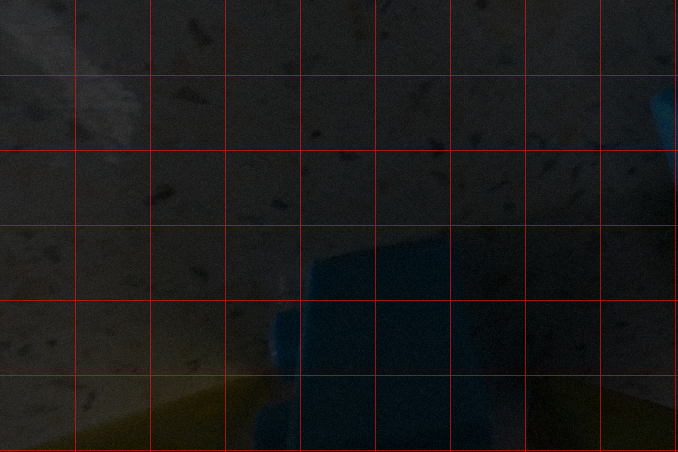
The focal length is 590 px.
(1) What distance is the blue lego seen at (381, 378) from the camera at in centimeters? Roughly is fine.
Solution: 6
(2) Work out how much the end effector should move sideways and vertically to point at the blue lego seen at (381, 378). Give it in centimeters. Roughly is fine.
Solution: left by 0; up by 3
